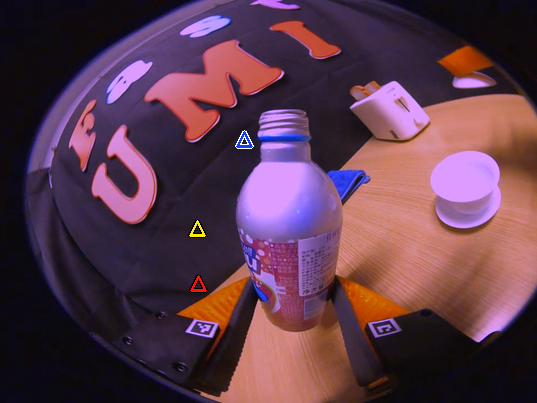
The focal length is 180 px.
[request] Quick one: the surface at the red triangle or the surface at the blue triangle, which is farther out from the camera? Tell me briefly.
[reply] The surface at the red triangle, it's more distant.
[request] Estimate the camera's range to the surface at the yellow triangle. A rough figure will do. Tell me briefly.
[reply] Maybe 16 inches.
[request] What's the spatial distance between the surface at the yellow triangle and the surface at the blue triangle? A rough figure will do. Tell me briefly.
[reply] Just about 10 inches.
